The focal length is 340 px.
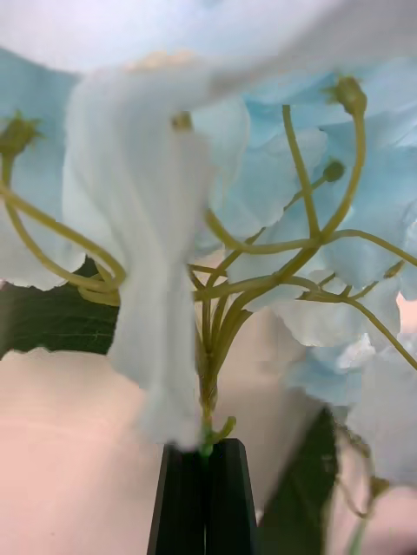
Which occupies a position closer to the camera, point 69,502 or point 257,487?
point 69,502

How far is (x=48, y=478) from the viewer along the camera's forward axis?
0.180 metres

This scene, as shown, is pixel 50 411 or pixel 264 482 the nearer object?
pixel 50 411

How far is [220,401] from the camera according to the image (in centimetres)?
20.4

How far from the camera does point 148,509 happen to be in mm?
195

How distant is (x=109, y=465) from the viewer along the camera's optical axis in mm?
188

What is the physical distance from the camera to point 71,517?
18.5cm

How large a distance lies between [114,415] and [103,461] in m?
0.026

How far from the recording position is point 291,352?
21.4 cm

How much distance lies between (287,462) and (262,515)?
3.5 centimetres

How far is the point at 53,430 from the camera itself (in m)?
0.180

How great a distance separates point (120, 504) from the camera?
191mm

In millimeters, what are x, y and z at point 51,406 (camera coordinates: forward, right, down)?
(179, -82, 68)

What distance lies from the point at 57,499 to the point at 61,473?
0.048 feet

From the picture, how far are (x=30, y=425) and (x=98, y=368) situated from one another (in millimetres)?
45

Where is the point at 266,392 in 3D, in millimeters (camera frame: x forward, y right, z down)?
(211, 37, 71)

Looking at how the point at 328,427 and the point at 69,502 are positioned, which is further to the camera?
the point at 328,427

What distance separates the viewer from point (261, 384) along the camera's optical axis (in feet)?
0.689

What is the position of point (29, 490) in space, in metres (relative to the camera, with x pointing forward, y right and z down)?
(0.178, -0.094, 0.113)

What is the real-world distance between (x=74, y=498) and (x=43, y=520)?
18 millimetres

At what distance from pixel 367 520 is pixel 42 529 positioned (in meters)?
0.212
